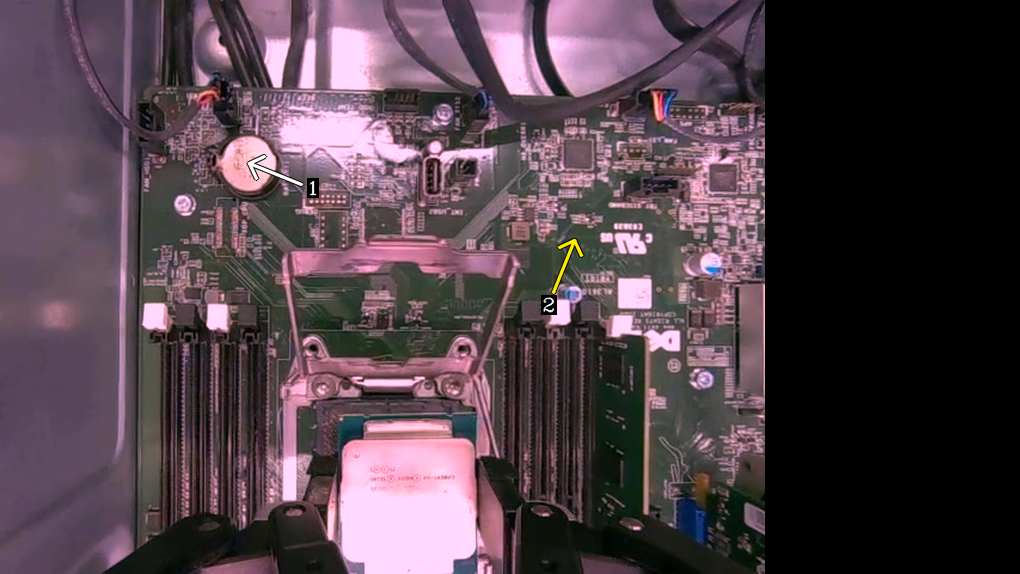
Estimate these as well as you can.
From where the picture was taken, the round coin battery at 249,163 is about 17 cm away.
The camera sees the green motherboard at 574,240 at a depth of 18 cm.
